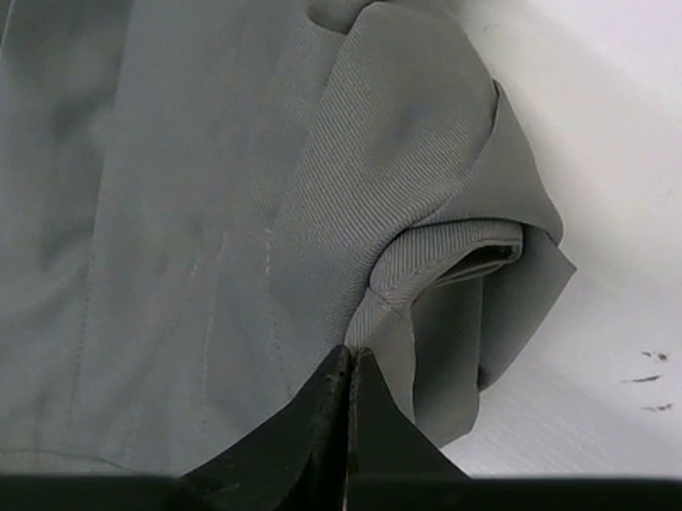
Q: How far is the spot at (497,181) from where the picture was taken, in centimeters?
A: The spot at (497,181) is at a depth of 18 cm.
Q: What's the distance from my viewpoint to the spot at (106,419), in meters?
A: Along the camera's viewing axis, the spot at (106,419) is 0.27 m out.
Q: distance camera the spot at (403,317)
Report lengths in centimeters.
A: The depth of the spot at (403,317) is 17 cm.
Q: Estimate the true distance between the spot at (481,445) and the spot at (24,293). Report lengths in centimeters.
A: From the spot at (481,445) to the spot at (24,293) it is 20 cm.
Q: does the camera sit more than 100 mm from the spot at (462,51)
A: yes
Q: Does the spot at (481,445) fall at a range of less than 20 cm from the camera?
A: no
